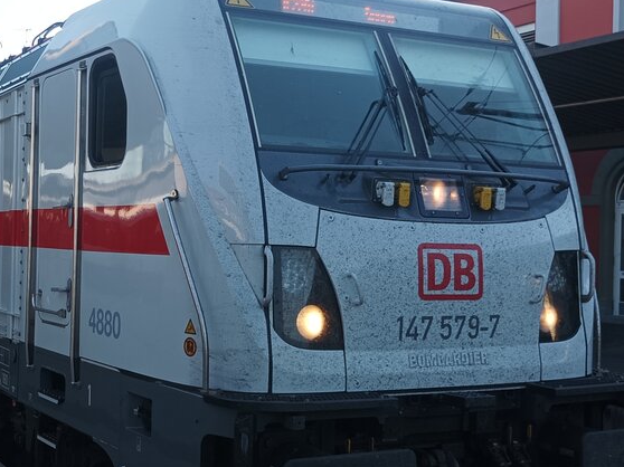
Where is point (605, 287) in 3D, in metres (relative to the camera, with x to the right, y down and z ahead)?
(5.41, 1.01, 20.11)

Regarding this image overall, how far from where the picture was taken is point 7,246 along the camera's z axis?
7028 millimetres

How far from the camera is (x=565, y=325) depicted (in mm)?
5465

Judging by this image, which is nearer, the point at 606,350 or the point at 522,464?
the point at 522,464

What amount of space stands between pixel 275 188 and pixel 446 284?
0.96 meters

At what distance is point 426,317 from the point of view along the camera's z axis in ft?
16.2

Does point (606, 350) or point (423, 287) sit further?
point (606, 350)

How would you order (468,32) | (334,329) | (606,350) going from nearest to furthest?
(334,329) → (468,32) → (606,350)

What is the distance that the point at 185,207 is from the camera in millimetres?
4663

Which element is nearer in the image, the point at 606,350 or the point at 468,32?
the point at 468,32

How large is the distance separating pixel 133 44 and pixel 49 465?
3.04 metres

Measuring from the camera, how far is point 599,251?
19666 mm

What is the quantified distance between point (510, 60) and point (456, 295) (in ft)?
5.62

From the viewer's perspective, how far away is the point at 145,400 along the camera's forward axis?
503cm

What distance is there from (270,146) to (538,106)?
1910mm

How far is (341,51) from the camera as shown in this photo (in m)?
5.41

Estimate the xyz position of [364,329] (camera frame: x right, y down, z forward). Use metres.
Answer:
(0.23, 0.43, 4.73)

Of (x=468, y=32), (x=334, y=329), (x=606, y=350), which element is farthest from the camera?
(x=606, y=350)

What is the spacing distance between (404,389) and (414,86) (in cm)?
160

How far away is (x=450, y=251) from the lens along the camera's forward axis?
5.02 metres

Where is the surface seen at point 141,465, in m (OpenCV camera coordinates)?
(-0.82, 1.11, 4.96)

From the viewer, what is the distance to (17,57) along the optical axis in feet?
24.8

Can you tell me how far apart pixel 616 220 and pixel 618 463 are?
49.9ft
